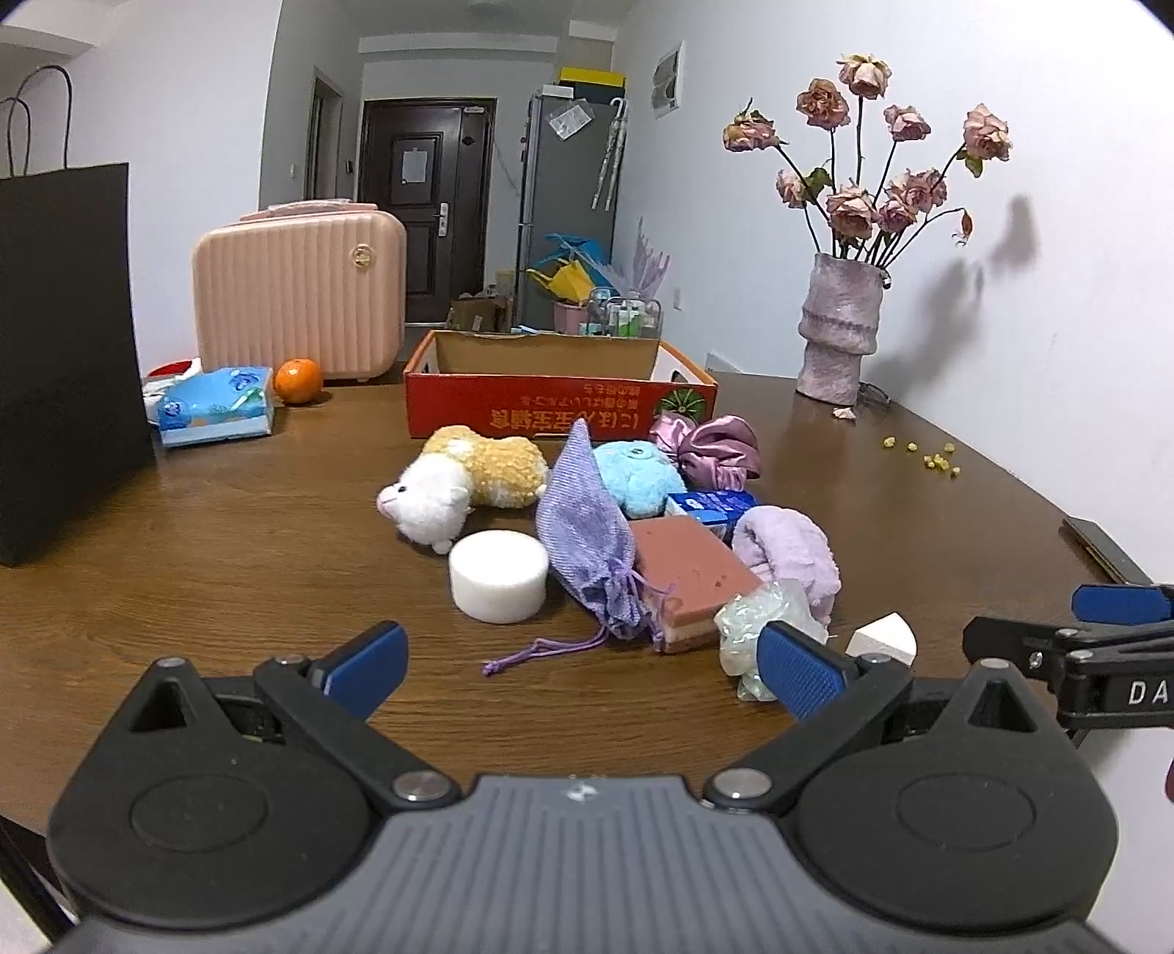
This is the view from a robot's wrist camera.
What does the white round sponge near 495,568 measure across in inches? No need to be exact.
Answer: 2in.
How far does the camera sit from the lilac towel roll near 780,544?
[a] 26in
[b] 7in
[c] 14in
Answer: c
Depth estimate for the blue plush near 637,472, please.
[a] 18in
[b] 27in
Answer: a
